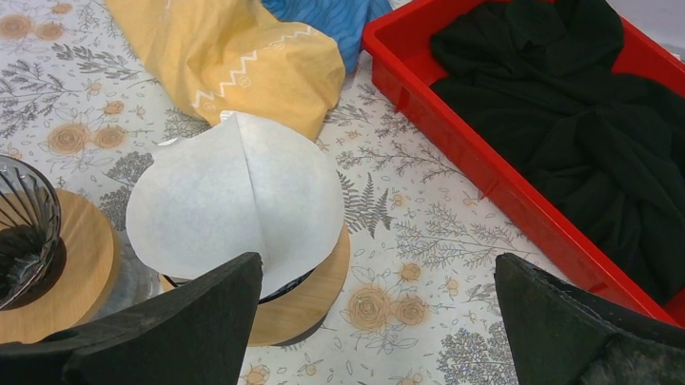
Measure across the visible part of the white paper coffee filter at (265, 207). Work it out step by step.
Physical size: about 10.2 cm
Endpoints: (139, 178), (341, 225)
Apparent size = sqrt((341 - 139)^2 + (225 - 178)^2) = 207 px
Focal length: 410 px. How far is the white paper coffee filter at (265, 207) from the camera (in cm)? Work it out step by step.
Distance = focal length * physical size / apparent size = 410 * 10.2 / 207 = 20.2 cm
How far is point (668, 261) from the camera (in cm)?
38.8
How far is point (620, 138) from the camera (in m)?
0.399
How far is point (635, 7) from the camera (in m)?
0.594
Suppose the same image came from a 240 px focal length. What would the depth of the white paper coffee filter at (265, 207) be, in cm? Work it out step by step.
Distance = focal length * physical size / apparent size = 240 * 10.2 / 207 = 11.8 cm
